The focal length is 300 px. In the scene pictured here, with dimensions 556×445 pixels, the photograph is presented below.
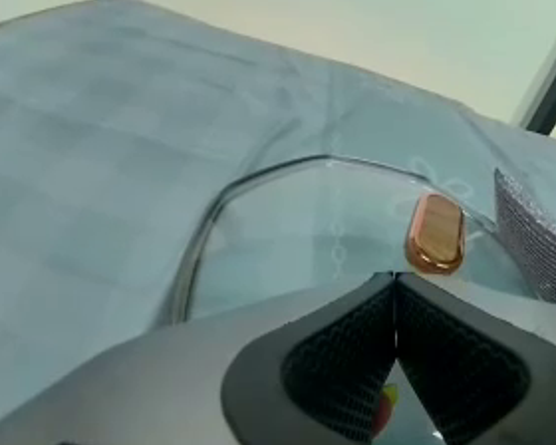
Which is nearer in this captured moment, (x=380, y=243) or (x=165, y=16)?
(x=380, y=243)

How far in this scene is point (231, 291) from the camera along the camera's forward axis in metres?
0.212

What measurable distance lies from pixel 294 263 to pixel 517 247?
0.175 metres

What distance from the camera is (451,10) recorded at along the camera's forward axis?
66.9cm

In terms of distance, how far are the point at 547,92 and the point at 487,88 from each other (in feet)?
0.814

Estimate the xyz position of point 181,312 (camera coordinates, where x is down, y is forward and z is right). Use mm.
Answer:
(54, 195, -58)

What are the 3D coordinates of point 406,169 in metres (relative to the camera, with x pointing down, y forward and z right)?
(-0.060, 0.345, 0.154)

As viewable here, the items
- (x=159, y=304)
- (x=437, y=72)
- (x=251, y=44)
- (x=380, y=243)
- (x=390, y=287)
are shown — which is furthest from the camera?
(x=437, y=72)

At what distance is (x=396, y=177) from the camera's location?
0.328m

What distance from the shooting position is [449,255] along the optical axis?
0.522 feet

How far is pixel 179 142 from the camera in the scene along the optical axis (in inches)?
12.05

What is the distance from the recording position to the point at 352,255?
0.246m

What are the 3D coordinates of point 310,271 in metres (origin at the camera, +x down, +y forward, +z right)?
(0.036, 0.231, 0.023)

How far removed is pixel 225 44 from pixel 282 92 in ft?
0.669

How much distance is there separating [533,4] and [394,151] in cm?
90.2

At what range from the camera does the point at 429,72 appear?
2.753ft

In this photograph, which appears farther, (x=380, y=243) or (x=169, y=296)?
(x=380, y=243)

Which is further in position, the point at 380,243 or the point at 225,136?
the point at 225,136

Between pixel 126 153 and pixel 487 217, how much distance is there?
38.7 cm

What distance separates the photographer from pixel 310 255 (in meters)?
0.241

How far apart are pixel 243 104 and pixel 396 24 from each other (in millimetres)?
717

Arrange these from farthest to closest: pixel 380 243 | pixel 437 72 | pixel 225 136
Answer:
pixel 437 72, pixel 225 136, pixel 380 243

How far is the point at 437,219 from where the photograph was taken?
0.179 m
